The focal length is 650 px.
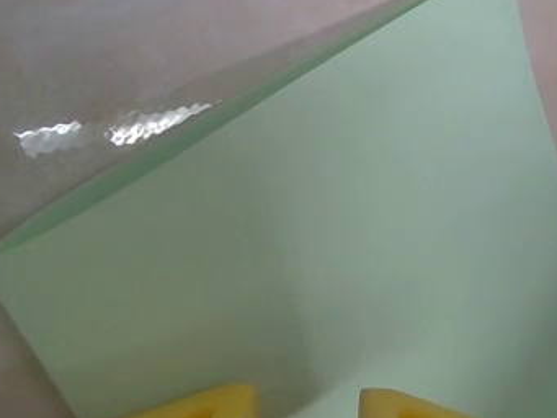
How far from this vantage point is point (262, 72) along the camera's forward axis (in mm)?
87

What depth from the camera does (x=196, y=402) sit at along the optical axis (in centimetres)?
8.5

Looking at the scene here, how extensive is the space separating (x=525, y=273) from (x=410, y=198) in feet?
0.11

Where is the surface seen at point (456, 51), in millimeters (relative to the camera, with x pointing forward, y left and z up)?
(105, -30, 26)

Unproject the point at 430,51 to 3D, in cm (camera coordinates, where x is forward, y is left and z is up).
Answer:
(10.2, -2.5, 2.5)

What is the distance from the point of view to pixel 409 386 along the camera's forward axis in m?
0.11

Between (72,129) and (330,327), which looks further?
(330,327)

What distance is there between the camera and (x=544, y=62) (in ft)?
0.39

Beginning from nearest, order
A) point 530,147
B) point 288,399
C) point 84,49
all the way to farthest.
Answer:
point 84,49 → point 288,399 → point 530,147

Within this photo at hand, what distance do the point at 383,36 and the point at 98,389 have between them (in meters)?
0.06

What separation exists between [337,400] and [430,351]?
0.066ft

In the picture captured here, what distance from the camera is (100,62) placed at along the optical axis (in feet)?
0.25

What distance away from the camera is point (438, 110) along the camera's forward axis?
105mm

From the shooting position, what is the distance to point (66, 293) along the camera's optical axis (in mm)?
78

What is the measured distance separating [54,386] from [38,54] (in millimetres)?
39

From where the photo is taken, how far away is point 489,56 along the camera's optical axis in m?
0.11

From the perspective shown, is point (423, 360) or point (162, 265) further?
point (423, 360)

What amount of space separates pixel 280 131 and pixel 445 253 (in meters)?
0.04

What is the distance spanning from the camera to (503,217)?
11.7 cm

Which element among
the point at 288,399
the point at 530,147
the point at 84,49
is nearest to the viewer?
the point at 84,49

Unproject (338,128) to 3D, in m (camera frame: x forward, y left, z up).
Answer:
(0.094, -0.009, 0.012)

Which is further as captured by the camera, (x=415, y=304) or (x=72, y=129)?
(x=415, y=304)

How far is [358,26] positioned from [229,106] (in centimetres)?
2.4
